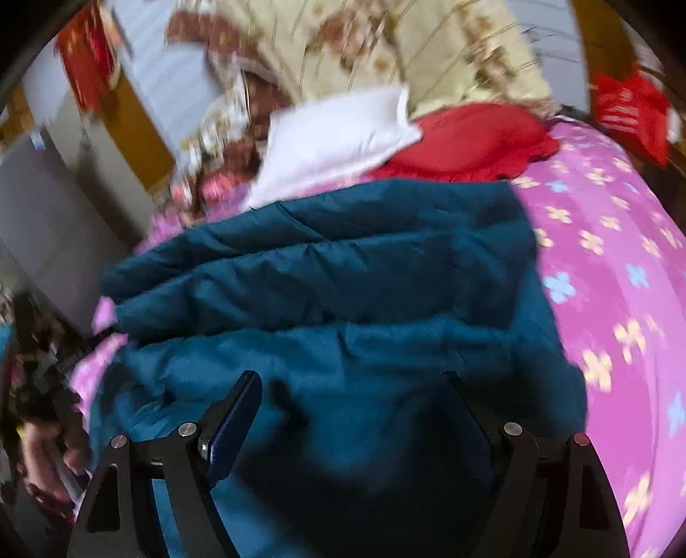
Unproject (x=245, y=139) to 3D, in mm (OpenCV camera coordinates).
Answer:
(-303, -503, 650)

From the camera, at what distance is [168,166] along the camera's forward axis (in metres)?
0.95

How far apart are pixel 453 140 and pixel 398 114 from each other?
226 millimetres

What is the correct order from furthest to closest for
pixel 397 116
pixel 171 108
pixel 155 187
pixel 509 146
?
1. pixel 155 187
2. pixel 171 108
3. pixel 397 116
4. pixel 509 146

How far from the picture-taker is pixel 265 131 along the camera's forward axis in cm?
66.6

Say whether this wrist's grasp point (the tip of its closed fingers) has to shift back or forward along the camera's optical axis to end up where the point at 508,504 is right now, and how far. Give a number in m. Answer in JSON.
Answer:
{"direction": "back", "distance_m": 0.089}

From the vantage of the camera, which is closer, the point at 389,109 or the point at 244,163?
the point at 389,109

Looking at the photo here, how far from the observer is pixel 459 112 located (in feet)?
1.30

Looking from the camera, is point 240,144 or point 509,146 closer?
point 509,146

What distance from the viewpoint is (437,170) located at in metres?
0.37

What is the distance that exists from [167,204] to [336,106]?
0.73 m

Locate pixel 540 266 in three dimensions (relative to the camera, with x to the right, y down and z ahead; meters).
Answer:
(0.209, -0.042, 0.225)

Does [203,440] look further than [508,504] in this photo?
Yes

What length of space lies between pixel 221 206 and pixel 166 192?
0.41 m

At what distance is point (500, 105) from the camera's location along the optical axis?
37.7cm

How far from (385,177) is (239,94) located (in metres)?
0.64

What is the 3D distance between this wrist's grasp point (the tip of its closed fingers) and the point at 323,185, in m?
0.46

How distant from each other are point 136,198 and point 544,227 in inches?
71.48

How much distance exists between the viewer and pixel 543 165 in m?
0.33

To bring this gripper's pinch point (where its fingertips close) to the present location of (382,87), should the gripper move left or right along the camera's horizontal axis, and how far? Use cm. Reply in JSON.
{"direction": "right", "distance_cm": 10.4}

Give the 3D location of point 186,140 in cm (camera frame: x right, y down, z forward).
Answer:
(-69.8, -72.6, 84.1)

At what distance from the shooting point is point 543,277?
216 mm

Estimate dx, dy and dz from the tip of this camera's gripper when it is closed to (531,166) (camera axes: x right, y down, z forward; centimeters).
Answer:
(32.9, -28.4, 20.8)

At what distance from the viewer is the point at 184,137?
2.781 feet

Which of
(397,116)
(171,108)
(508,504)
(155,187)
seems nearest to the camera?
(508,504)

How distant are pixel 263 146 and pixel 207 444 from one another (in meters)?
0.83

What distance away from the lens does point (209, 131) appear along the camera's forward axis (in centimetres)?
67.7
